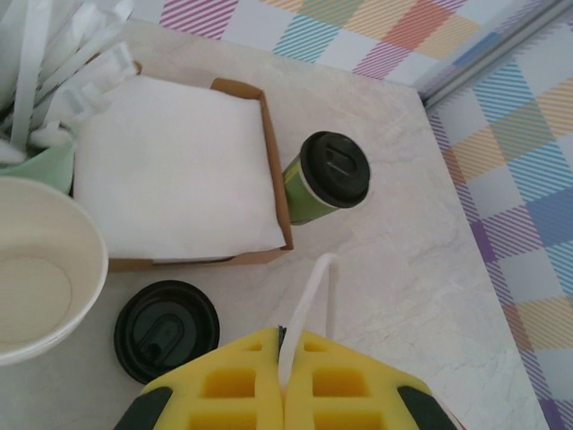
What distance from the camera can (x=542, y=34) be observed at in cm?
62.9

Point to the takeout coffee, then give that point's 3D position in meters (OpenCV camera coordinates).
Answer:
(327, 175), at (0.045, -0.040, 0.348)

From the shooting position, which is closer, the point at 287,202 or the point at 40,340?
the point at 40,340

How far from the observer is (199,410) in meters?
0.06

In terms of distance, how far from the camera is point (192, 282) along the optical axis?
364 mm

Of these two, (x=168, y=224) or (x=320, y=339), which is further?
(x=168, y=224)

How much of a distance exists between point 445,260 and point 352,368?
0.59 m

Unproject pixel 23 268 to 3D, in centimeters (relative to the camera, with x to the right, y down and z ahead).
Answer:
(-18.6, 3.8, 25.2)

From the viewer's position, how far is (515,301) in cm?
68.5

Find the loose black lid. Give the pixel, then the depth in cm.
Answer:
(165,330), 31.7 cm

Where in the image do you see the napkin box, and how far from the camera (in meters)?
(170, 171), 0.353 meters

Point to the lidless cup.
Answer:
(36, 287)

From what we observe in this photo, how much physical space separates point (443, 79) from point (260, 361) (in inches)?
32.74

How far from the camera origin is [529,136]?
0.66 meters

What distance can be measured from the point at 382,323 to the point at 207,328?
258 mm

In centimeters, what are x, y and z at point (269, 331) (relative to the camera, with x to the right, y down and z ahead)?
(-0.3, 2.8, 8.6)

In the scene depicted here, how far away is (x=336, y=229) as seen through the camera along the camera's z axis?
1.625ft

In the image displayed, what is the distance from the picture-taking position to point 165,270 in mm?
351

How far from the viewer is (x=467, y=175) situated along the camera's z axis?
0.76 meters

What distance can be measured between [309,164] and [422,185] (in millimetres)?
369

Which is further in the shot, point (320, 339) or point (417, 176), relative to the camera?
point (417, 176)
